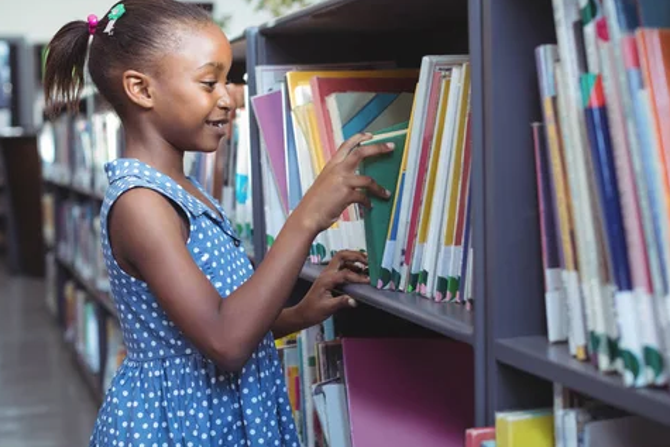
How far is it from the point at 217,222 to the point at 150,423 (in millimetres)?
294

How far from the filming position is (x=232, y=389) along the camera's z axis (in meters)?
1.38

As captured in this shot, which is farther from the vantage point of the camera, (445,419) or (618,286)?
(445,419)

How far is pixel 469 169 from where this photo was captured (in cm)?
111

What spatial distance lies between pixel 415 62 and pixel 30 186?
6.83 meters

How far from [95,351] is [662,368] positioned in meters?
3.73

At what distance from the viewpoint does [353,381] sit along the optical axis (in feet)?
4.61

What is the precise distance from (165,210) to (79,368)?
3516mm

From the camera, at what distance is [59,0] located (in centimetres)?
942

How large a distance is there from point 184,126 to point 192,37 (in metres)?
0.13

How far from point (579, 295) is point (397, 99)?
2.16ft

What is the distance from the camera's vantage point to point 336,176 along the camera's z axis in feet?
3.98

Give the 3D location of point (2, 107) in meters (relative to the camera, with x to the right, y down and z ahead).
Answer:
(-3.33, -1.16, 9.93)

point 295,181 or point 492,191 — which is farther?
point 295,181

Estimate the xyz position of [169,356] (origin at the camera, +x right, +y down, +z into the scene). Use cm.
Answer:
(-23, 18, 136)

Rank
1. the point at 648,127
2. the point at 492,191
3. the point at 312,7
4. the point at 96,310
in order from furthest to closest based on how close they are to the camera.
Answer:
the point at 96,310 > the point at 312,7 > the point at 492,191 > the point at 648,127

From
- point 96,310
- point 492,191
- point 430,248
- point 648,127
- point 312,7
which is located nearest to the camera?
point 648,127

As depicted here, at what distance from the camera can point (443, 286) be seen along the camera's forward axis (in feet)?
3.80

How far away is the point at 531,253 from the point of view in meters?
0.94

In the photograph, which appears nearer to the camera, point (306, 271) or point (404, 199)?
point (404, 199)

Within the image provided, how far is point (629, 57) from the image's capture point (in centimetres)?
76

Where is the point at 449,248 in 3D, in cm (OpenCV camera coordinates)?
(13, 3, 115)

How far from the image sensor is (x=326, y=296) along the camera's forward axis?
1.41 meters
